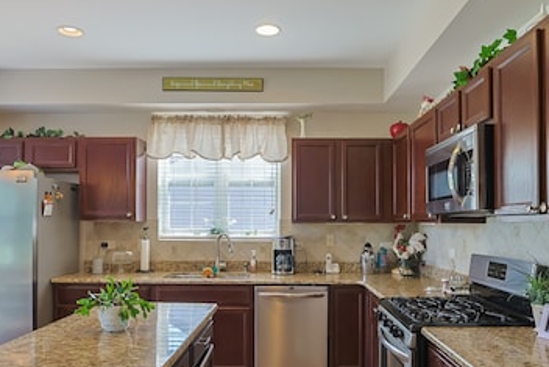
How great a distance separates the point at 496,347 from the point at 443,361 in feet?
0.72

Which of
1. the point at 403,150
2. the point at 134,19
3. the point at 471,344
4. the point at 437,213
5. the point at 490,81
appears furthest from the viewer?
the point at 403,150

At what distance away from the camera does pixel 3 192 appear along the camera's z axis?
3816 millimetres

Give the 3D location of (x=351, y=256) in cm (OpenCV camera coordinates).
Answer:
(77, 73, 448)

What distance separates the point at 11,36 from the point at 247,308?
9.13ft

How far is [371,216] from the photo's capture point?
165 inches

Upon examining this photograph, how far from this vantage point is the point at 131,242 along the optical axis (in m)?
4.61

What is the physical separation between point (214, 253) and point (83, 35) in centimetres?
220

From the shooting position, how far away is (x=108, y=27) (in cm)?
345

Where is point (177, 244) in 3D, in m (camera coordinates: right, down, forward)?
(-0.96, 0.62, 4.60)

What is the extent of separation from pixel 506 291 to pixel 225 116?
9.86ft

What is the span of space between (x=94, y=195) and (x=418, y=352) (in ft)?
10.9

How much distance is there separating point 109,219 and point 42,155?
2.80 ft

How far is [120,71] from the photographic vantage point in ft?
14.1

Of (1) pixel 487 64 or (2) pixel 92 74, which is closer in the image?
(1) pixel 487 64

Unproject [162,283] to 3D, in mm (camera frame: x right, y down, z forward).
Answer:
(-945, 860, 3912)

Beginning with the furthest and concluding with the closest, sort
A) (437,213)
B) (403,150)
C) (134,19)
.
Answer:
(403,150) > (134,19) > (437,213)

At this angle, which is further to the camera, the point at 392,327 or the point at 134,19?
the point at 134,19

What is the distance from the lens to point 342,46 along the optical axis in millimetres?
3728

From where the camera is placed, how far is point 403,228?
4.39 m

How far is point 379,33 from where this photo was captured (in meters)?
3.49

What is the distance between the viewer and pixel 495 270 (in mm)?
2611

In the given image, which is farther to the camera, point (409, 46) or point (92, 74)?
point (92, 74)
